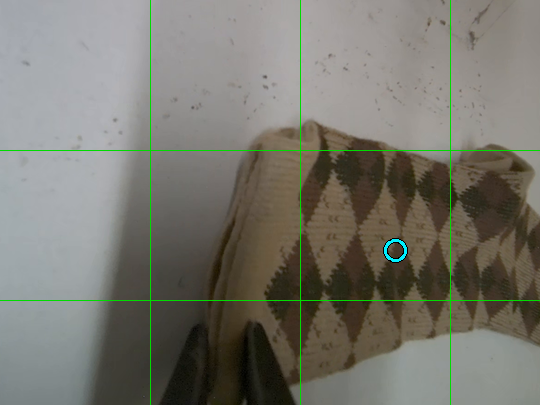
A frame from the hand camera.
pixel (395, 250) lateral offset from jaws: right: 2.9 inches
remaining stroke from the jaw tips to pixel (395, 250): 1.6 inches
